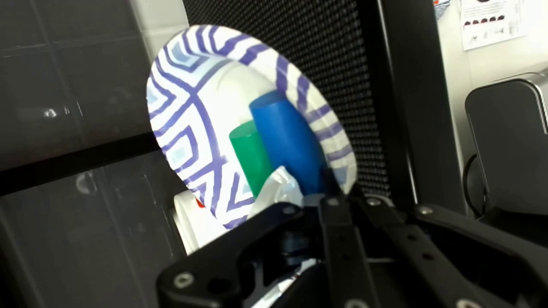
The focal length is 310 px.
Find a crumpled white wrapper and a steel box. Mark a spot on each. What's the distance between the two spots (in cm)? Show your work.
Crumpled white wrapper: at (280, 188), depth ≈ 15.5 cm
Steel box: at (507, 141), depth ≈ 54.4 cm
Difference in the image plane ≈ 40.1 cm
Depth difference = 54.4 - 15.5 = 38.9 cm
Straight-line distance = √(difference in the image plane² + depth difference²) = √(40.1² + 38.9²) = 55.9 cm
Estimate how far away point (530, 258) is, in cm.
9.3
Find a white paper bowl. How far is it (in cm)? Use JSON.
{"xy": [184, 115], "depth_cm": 20.4}
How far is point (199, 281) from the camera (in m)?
0.085
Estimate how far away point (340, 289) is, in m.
0.073
